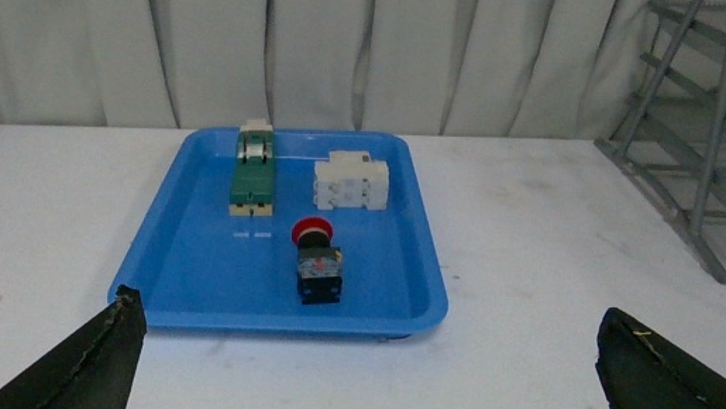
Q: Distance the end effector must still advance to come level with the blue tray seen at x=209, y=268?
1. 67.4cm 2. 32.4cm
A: 2
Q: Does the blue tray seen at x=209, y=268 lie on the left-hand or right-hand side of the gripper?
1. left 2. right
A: 1
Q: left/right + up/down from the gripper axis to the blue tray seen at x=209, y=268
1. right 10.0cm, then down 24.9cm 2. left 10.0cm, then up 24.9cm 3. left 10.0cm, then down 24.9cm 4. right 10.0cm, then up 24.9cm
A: 3
